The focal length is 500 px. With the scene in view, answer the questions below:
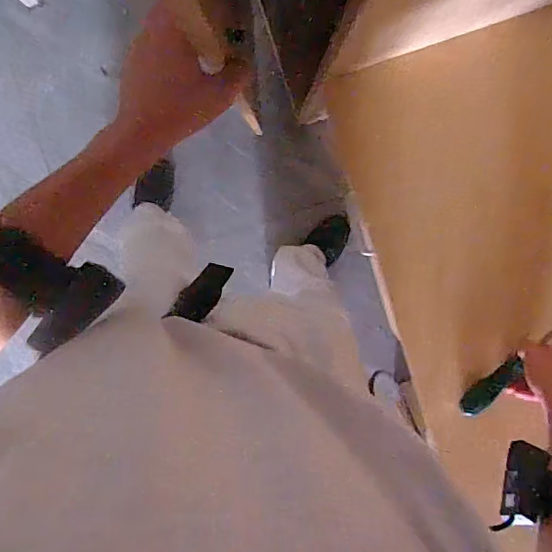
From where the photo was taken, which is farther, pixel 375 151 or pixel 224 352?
pixel 375 151

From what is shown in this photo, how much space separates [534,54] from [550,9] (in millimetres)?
56

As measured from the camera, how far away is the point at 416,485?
0.965ft

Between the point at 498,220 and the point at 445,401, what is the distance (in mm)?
251

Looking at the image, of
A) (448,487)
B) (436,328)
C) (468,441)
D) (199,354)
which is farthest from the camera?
(436,328)

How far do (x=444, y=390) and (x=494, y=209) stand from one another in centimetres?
25.2

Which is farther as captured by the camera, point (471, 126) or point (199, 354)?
point (471, 126)

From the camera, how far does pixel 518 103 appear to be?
0.639 meters

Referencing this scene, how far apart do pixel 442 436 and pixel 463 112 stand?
0.439m

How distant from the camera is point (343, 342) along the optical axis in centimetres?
53.4

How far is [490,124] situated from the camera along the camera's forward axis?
0.659m

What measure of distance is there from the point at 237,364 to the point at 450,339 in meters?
0.409

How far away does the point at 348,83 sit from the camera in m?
0.709

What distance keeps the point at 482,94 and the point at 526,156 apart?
10.6cm

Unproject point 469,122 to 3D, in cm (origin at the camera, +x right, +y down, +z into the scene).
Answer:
(26.9, -21.4, 67.3)

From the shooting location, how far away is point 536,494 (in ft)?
1.548

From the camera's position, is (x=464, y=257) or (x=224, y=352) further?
(x=464, y=257)

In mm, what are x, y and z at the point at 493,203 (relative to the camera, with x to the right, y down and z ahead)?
(292, -98, 659)

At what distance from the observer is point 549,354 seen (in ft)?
1.951

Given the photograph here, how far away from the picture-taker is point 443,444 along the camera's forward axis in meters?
0.657

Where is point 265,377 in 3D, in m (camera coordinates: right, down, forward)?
(-0.007, 0.071, 0.360)

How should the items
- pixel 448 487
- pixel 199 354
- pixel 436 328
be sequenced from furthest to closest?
pixel 436 328, pixel 199 354, pixel 448 487

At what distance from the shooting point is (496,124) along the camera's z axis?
2.148 ft
